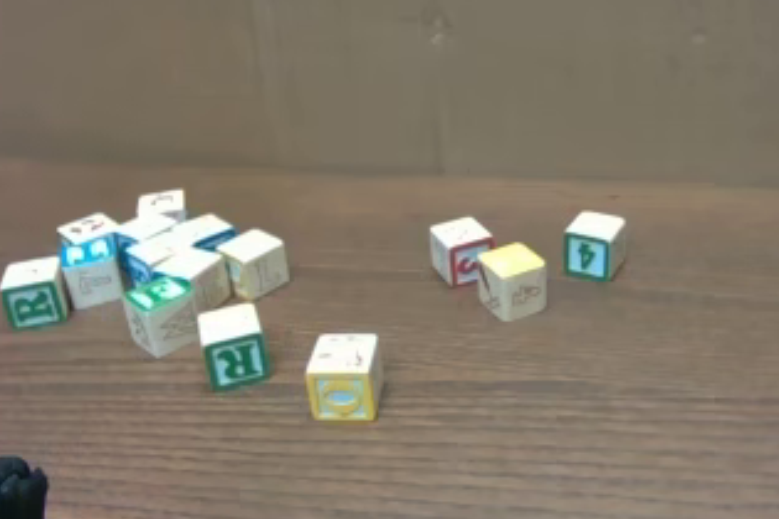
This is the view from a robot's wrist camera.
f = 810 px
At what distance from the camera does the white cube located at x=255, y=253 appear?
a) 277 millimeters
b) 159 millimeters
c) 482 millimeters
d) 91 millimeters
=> c) 482 millimeters
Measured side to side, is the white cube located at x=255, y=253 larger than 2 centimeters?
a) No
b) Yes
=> b) Yes
